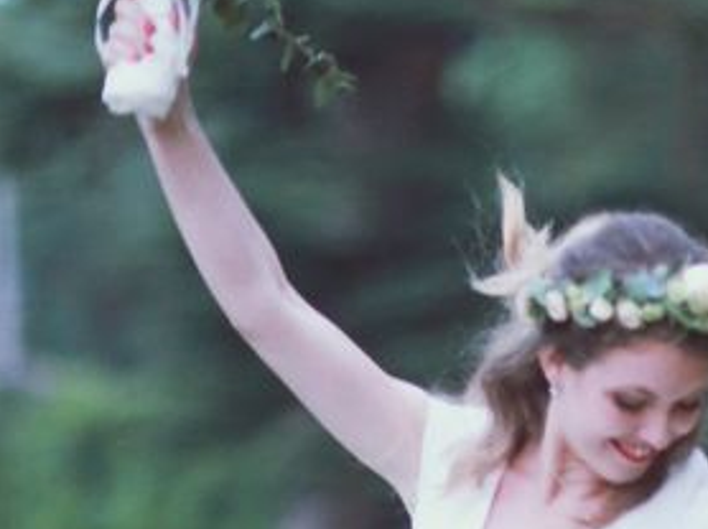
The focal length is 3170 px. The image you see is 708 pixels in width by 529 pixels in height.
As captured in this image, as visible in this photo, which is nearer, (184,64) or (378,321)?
(184,64)

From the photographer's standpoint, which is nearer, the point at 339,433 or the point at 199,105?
the point at 339,433

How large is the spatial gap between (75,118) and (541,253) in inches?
709

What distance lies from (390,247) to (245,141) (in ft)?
4.30

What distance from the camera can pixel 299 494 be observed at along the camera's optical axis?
22.9 metres

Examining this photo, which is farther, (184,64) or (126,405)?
(126,405)

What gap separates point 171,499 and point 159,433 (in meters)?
14.7

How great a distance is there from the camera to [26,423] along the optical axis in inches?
1470

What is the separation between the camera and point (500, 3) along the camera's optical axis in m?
23.3

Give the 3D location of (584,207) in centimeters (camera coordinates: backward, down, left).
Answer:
(-2238, -40, -163)

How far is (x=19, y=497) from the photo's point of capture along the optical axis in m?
37.8

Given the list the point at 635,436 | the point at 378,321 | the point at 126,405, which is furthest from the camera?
the point at 126,405

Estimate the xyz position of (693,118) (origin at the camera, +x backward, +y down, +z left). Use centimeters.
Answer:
(-2690, -125, -289)

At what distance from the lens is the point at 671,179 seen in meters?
25.6

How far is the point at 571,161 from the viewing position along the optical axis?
29.4m

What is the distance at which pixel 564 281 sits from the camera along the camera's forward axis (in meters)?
4.95

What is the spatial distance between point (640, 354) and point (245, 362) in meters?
17.9

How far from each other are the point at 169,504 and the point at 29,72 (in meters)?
15.8

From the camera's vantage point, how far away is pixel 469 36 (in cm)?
2367

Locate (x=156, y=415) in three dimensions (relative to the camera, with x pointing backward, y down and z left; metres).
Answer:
(-23.38, 1.11, 1.44)

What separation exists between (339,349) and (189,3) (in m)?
0.59

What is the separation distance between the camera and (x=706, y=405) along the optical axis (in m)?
4.91

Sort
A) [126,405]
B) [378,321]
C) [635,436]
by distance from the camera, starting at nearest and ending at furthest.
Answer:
1. [635,436]
2. [378,321]
3. [126,405]
